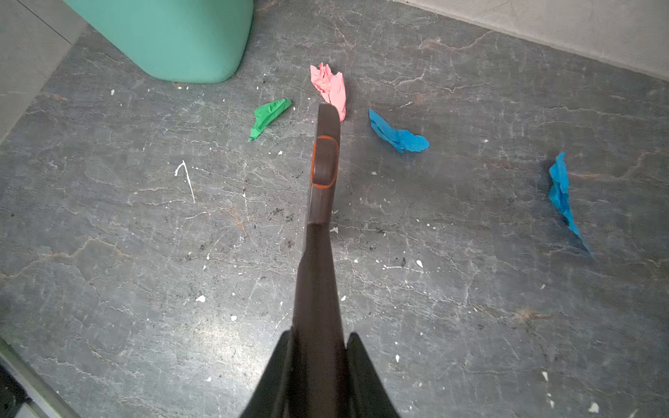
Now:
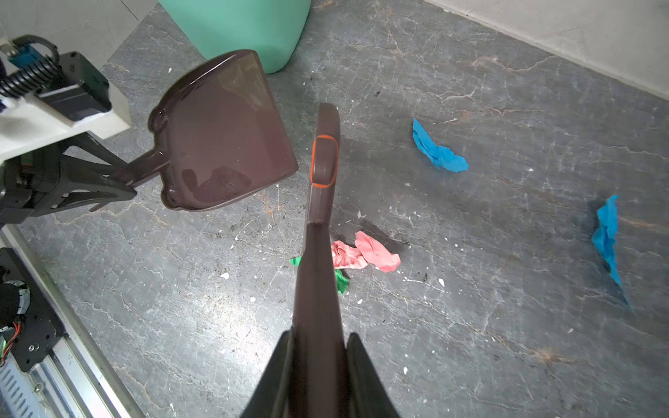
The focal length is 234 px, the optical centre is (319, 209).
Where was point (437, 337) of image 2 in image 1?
[423, 318]
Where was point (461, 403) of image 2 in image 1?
[455, 379]
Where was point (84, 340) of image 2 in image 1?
[50, 400]
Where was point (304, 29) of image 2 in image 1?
[249, 33]
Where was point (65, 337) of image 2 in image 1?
[27, 402]
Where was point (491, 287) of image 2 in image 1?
[467, 260]
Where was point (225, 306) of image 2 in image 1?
[205, 331]
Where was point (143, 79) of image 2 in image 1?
[84, 105]
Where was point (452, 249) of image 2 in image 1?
[424, 229]
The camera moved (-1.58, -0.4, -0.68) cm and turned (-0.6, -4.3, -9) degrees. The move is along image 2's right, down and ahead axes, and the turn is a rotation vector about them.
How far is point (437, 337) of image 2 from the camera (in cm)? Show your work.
In image 1: (423, 318)
Lens distortion: small, but non-square pixels can throw off triangulation
Depth by eye ≈ 27.3 cm
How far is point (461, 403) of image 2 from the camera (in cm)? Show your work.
In image 1: (455, 379)
Lens distortion: small, but non-square pixels can throw off triangulation
Depth by eye ≈ 25.5 cm
